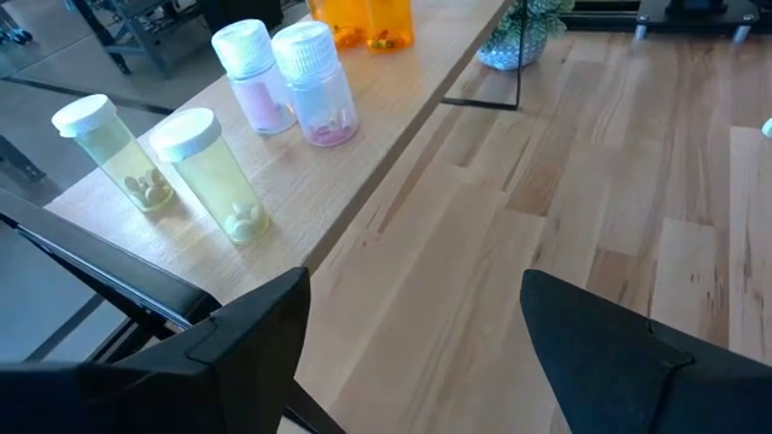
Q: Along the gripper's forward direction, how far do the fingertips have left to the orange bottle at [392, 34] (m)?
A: 0.233
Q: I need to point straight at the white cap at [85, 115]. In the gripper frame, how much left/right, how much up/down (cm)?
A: left: 15.3 and up: 4.0
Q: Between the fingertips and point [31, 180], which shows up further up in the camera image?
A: point [31, 180]
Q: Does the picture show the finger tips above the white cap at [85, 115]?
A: no
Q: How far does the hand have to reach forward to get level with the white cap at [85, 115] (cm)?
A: 9.1
